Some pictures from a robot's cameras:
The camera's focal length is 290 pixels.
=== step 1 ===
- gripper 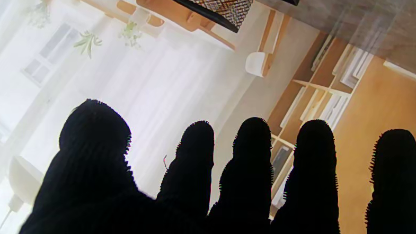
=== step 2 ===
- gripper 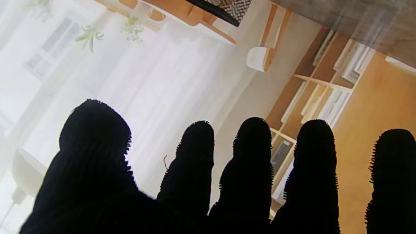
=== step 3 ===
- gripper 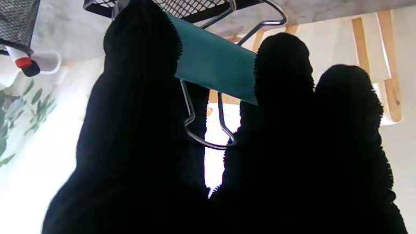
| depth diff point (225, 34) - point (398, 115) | 19.0 cm |
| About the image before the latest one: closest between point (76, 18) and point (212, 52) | Point (212, 52) |
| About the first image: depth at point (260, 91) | 54.4 cm |
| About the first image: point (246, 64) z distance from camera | 56.0 cm |
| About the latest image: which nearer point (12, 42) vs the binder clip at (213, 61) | The binder clip at (213, 61) |
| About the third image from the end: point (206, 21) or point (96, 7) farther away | Point (96, 7) |
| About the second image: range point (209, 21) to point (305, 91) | 24.1 cm |
